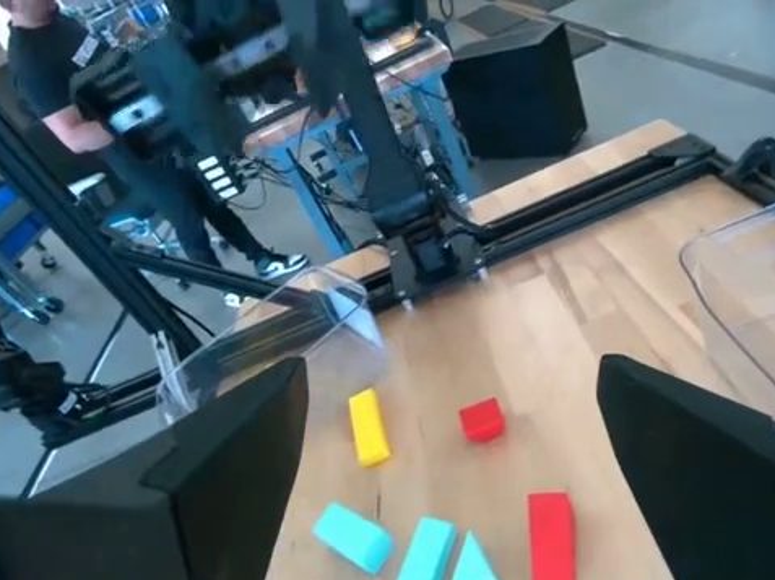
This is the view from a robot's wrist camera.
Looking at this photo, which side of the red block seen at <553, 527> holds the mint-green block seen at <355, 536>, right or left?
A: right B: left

B

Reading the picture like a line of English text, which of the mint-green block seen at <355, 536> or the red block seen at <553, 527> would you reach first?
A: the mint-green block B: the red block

A

